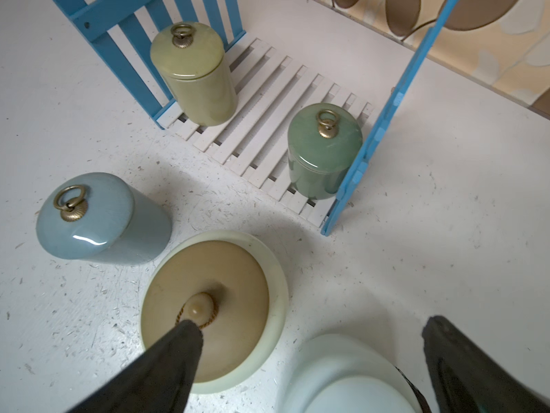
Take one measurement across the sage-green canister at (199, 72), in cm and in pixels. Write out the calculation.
True size ≈ 7.3 cm
Edge pixels: (170, 90), (224, 57)
Apparent size = sqrt((224 - 170)^2 + (90 - 57)^2) = 63 px
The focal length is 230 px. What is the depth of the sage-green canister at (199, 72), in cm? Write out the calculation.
Distance = focal length * true size / apparent size = 230 * 7.3 / 63 = 26.7 cm
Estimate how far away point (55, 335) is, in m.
0.26
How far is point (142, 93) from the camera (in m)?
0.30
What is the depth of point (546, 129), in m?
0.42
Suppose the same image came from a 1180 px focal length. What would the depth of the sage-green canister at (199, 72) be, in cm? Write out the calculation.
Distance = focal length * true size / apparent size = 1180 * 7.3 / 63 = 136.7 cm
